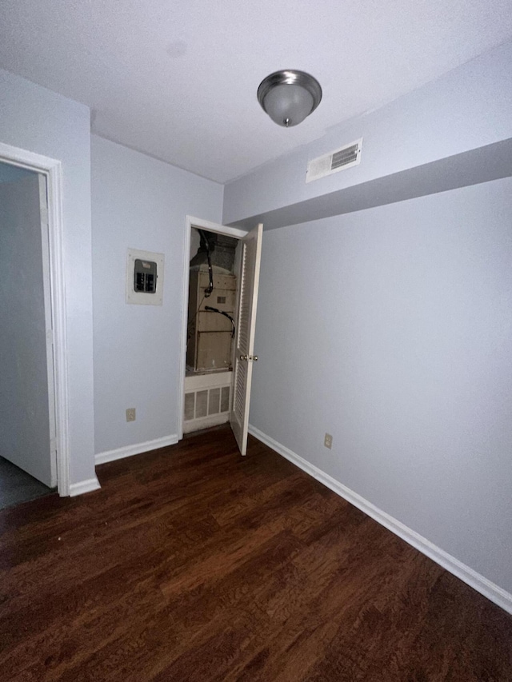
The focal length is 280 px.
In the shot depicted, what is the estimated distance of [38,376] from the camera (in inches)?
72.9

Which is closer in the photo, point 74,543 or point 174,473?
point 74,543

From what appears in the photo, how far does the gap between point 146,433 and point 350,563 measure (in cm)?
183

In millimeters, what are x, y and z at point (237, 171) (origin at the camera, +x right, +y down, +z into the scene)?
(-154, -1393, 2314)

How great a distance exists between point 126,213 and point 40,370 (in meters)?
1.27

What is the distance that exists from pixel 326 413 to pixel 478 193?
1.68 metres

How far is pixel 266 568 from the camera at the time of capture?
1.51 metres

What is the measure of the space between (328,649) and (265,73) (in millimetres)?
2532

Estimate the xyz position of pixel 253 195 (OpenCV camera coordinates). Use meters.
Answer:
(-0.02, -1.20, 2.31)

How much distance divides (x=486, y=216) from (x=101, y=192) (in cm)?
238

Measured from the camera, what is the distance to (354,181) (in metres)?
1.59

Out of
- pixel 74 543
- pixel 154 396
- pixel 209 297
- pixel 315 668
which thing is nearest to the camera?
pixel 315 668

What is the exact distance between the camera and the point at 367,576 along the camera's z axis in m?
1.52

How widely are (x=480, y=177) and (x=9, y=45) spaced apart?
224cm

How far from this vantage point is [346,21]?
102 centimetres

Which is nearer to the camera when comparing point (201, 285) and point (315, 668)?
point (315, 668)

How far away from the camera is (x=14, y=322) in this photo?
6.36 feet

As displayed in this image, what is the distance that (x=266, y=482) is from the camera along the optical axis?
2.23 m

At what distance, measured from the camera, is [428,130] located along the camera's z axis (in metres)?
1.29

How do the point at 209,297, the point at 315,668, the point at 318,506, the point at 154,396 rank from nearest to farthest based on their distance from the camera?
1. the point at 315,668
2. the point at 318,506
3. the point at 154,396
4. the point at 209,297

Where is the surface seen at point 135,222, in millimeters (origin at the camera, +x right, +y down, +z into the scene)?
(-932, -917, 2182)

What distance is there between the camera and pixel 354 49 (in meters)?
1.14

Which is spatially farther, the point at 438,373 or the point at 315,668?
the point at 438,373
